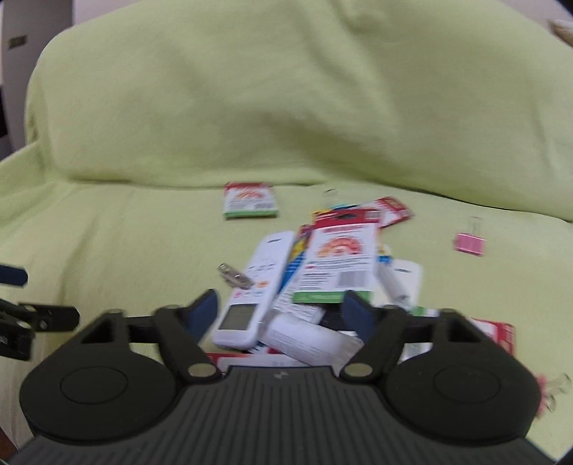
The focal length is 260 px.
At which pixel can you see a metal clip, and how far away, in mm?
(235, 277), 274 mm

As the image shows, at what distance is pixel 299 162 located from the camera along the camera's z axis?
0.502 metres

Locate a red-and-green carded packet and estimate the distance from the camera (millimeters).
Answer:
(340, 265), 250 millimeters

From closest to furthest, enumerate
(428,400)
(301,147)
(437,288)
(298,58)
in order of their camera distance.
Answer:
(428,400), (437,288), (298,58), (301,147)

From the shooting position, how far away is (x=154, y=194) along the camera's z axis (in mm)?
486

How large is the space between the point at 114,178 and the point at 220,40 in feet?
1.217

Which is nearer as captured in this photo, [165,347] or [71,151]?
[165,347]

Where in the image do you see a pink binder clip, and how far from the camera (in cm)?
[469, 243], 30.9 cm

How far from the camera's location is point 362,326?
0.102 m

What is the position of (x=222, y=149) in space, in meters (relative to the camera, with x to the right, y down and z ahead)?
(-0.105, -0.151, 0.489)

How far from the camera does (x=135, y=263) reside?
318 mm

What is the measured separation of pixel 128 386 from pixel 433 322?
91mm

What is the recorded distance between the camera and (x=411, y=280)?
0.869 ft

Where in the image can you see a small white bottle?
(308, 340)

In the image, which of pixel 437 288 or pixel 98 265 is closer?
pixel 437 288

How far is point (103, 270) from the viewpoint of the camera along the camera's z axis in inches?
11.95

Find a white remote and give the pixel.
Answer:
(258, 297)

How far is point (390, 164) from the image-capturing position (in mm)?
455

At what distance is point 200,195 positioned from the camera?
47.3cm

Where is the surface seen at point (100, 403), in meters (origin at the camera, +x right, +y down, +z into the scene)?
(-0.037, 0.036, 0.037)

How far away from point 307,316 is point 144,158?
1.509ft

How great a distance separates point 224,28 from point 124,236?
1.284 ft
